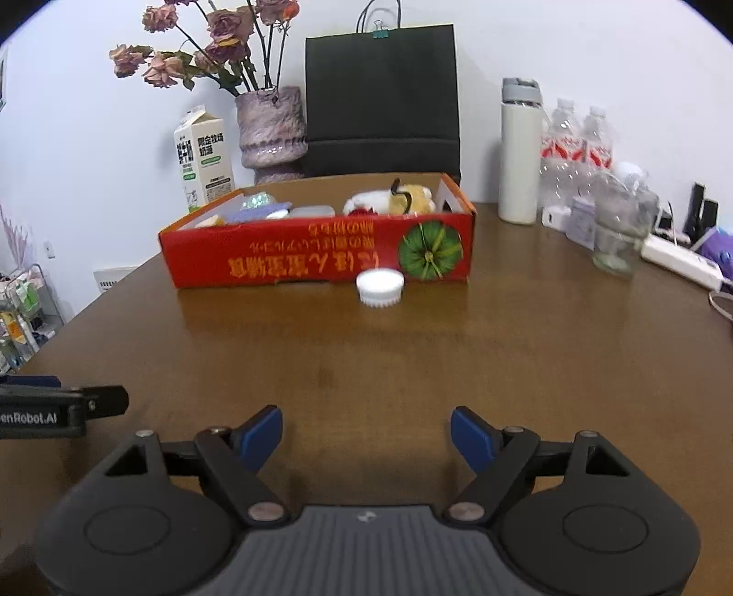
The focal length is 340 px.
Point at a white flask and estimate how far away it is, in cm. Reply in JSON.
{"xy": [520, 151], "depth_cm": 40.9}
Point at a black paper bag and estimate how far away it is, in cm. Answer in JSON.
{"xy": [382, 101], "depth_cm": 44.3}
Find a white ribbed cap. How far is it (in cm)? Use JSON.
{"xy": [380, 286], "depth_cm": 28.0}
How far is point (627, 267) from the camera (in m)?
0.314
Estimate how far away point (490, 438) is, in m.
0.098
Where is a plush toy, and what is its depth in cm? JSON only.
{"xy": [403, 199], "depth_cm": 39.8}
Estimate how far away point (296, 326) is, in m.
0.267
